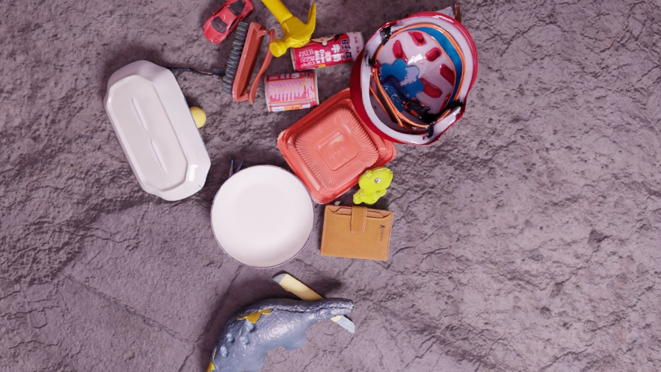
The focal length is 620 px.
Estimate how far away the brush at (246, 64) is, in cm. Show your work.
Edges: (259, 23), (238, 101)
True span parallel to the image plane ≈ 14.7 cm
Span in the image = sqrt((259 - 238)^2 + (101 - 23)^2) = 81 px
Depth = focal length * true span / span in the image = 620 * 14.7 / 81 = 112.5 cm
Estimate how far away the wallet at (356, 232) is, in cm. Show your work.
Edges: (322, 228), (390, 235)
True span parallel to the image plane ≈ 13.0 cm
Span in the image = sqrt((390 - 322)^2 + (235 - 228)^2) = 68 px
Depth = focal length * true span / span in the image = 620 * 13.0 / 68 = 118.5 cm
